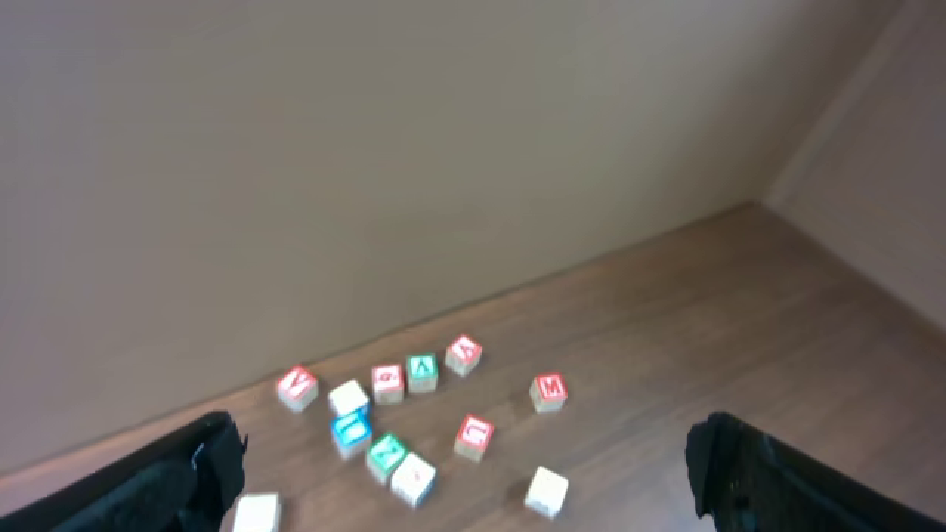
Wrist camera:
> Give the straight-line distance between the blue cube at (x=354, y=429) and the tool tip.
A: 41.3 cm B: 25.8 cm
A: 41.3 cm
